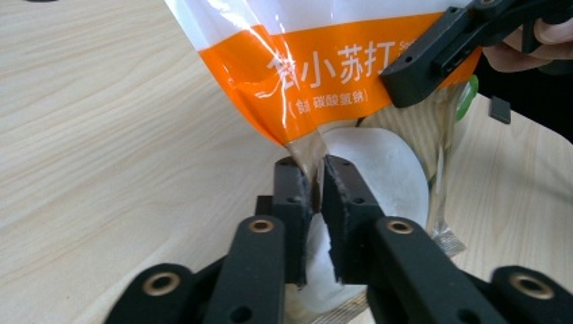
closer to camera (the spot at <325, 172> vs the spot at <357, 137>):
spot at <325, 172>
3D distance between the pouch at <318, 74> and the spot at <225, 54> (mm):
47
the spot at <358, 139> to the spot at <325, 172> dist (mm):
30
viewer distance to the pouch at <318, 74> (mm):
111
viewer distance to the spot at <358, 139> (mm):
117
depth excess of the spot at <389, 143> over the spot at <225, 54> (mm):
56
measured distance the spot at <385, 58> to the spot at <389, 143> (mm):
37
